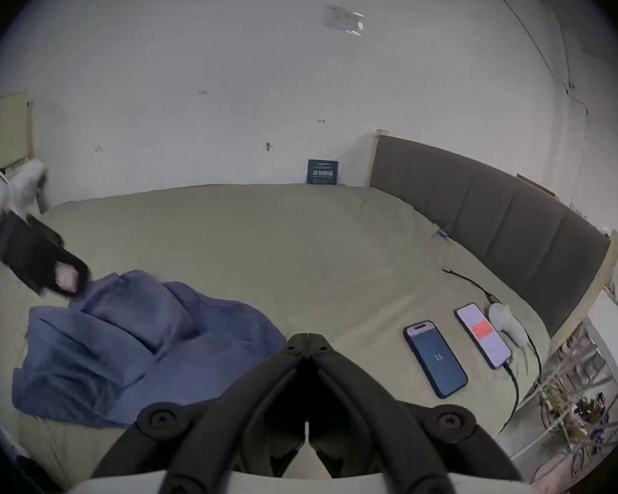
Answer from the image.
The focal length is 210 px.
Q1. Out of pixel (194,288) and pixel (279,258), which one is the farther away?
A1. It's pixel (279,258).

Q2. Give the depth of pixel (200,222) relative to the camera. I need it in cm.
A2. Roughly 59.0 cm.

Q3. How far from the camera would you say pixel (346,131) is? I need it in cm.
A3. It's roughly 103.6 cm from the lens.

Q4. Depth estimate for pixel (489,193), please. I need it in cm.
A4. Its depth is about 47.2 cm.

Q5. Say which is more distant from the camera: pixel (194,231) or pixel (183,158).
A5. pixel (183,158)

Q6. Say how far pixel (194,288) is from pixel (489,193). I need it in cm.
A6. Around 82.3 cm.

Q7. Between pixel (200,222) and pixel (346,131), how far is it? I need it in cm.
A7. Looks like 90.6 cm.

